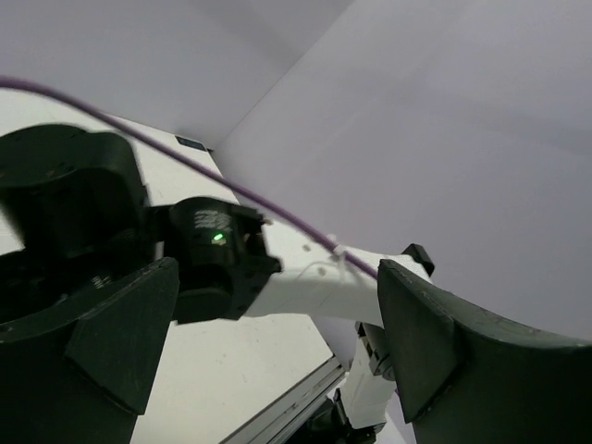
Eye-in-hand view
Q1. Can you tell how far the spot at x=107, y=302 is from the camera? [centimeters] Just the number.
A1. 9.6

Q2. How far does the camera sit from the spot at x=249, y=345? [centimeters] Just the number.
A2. 67.8

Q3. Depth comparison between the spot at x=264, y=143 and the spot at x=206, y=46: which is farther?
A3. spot at x=264, y=143

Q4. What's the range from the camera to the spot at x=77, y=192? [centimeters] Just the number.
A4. 17.5

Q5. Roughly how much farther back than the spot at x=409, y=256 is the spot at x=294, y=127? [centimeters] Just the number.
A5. 64.3

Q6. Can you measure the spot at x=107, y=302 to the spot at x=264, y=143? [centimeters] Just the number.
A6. 99.3

